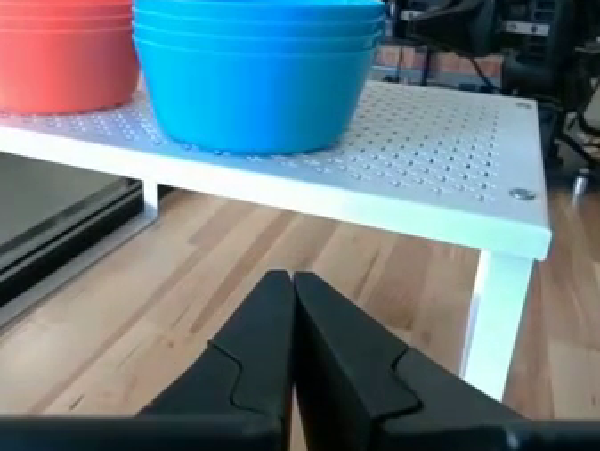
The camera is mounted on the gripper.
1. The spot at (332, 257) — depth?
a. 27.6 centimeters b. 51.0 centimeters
b
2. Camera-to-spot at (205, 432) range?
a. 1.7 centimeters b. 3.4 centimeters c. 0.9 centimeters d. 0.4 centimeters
b
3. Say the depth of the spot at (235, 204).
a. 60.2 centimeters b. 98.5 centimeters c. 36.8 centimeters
a
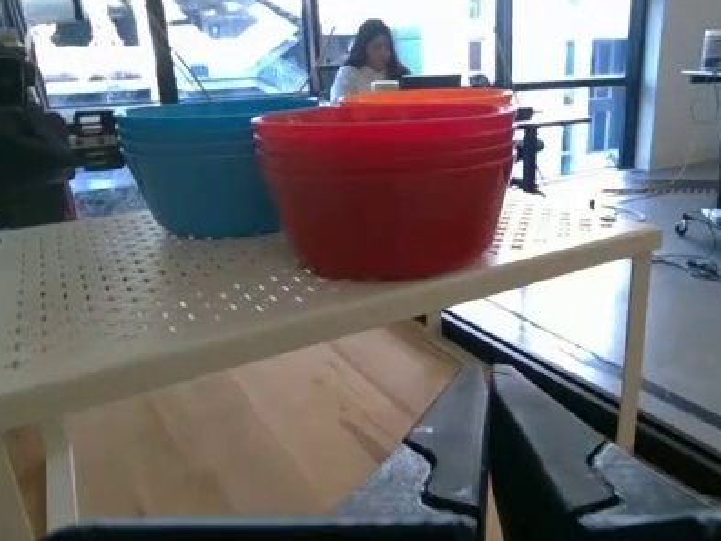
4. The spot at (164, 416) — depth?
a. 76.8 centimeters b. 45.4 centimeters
b
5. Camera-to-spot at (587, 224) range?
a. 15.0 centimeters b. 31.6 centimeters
b
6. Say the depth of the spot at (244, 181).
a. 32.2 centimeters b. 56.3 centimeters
a
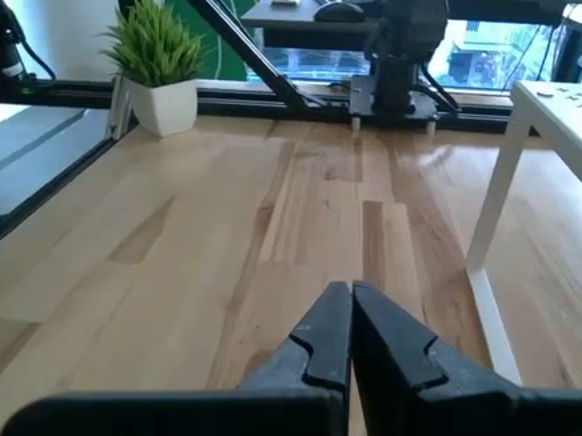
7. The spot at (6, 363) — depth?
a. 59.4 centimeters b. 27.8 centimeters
b
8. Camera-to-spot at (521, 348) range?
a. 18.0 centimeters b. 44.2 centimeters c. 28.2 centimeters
c
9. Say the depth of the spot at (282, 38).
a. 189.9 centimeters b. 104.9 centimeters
b
